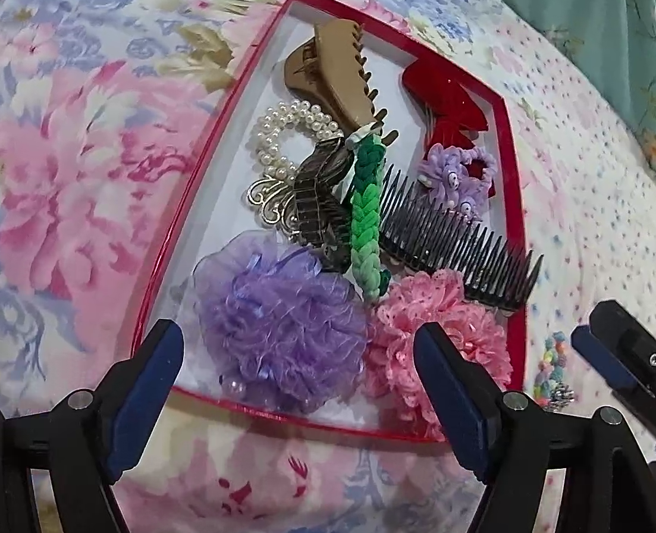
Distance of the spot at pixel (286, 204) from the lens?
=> It's roughly 19.0 centimetres from the lens.
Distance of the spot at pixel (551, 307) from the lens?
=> It's roughly 28.4 centimetres from the lens.
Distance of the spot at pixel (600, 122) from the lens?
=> It's roughly 45.3 centimetres from the lens.
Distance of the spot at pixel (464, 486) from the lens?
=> It's roughly 19.0 centimetres from the lens.
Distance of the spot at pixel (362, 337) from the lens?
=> It's roughly 16.4 centimetres from the lens.
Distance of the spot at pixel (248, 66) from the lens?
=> It's roughly 18.0 centimetres from the lens.
